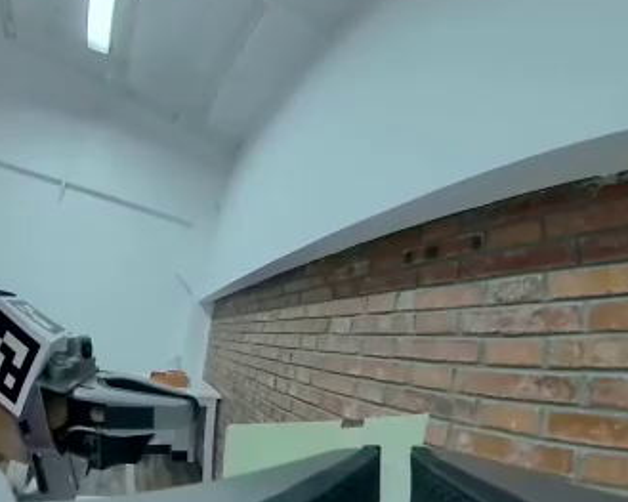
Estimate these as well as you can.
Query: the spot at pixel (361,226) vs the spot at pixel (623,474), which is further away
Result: That's the spot at pixel (361,226).
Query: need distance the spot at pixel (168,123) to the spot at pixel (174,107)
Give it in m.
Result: That's roughly 0.17 m.
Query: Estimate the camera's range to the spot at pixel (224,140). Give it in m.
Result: Close to 3.29 m.
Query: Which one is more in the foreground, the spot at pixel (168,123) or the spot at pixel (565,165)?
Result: The spot at pixel (565,165) is in front.
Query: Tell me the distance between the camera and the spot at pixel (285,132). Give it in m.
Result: I'd say 1.72 m.
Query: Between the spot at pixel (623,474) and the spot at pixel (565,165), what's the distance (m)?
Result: It comes to 0.49 m.
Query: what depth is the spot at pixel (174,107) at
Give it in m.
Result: 2.97 m from the camera.
